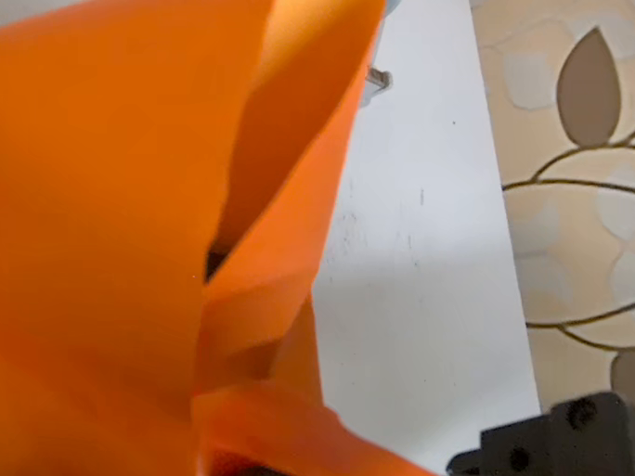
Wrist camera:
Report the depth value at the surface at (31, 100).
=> It's roughly 0.082 m from the lens.
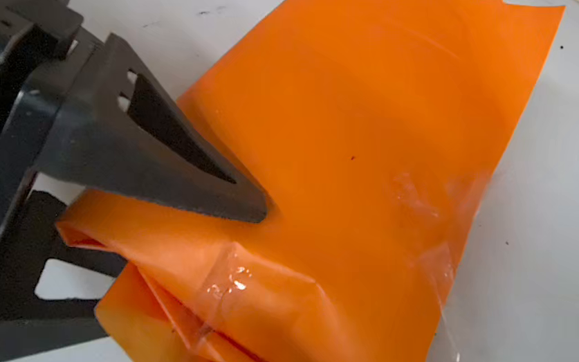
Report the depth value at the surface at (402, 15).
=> It's roughly 0.242 m from the lens.
